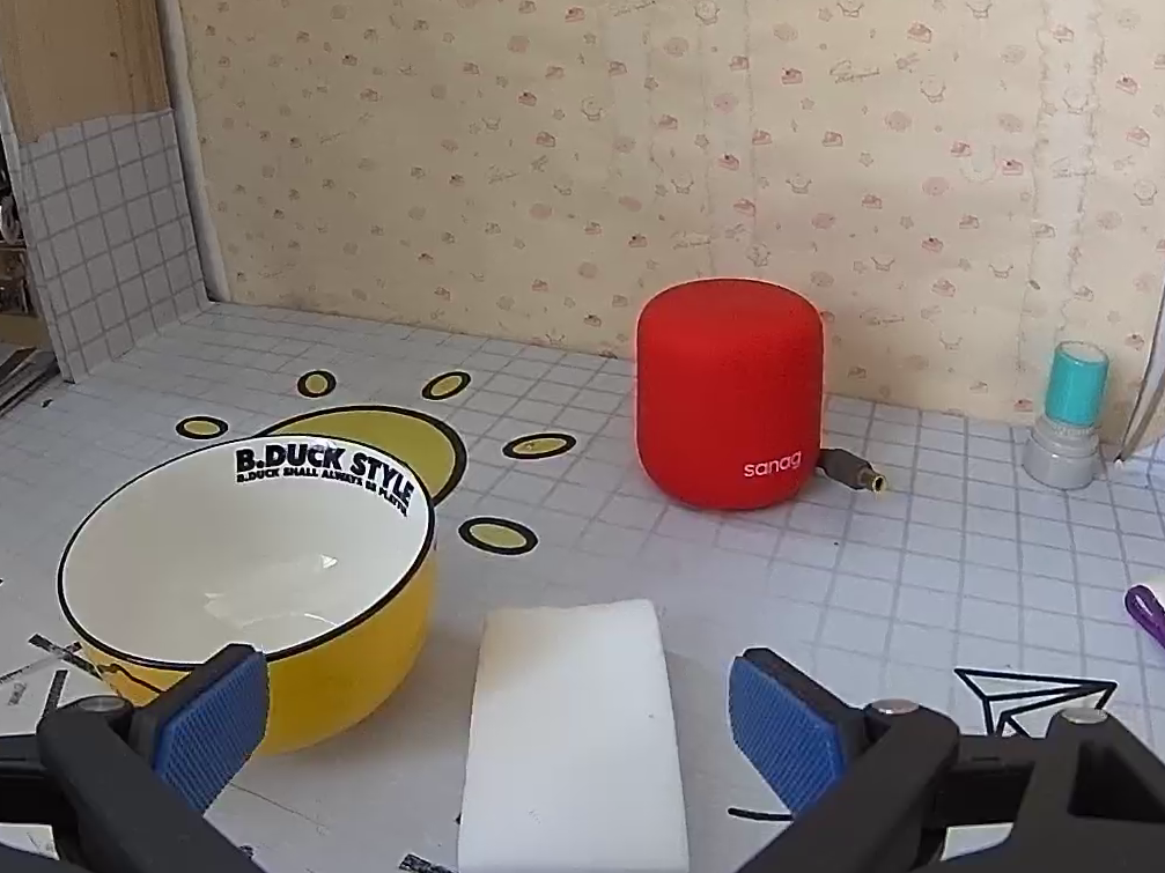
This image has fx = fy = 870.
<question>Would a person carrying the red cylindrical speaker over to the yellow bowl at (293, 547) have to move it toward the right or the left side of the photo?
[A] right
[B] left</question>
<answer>B</answer>
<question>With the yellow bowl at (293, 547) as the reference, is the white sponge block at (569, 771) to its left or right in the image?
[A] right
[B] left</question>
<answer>A</answer>
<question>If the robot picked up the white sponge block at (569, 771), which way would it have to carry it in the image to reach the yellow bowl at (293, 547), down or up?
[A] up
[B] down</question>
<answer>A</answer>
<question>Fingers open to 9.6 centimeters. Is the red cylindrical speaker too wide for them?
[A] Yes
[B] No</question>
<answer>B</answer>
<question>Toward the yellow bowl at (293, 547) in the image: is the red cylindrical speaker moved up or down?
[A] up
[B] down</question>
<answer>B</answer>
